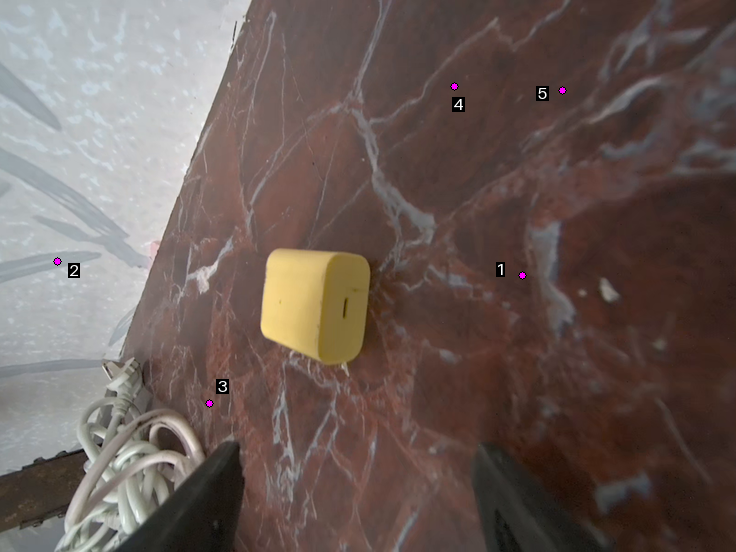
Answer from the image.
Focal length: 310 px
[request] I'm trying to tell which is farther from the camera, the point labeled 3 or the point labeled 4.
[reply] The point labeled 3.
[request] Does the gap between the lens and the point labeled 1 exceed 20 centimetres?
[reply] No.
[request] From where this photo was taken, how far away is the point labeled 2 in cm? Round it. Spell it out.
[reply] Thirty-two centimetres.
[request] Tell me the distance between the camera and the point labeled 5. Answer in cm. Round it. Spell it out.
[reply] Ten centimetres.
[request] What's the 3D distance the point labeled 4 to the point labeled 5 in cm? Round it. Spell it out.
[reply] Four centimetres.
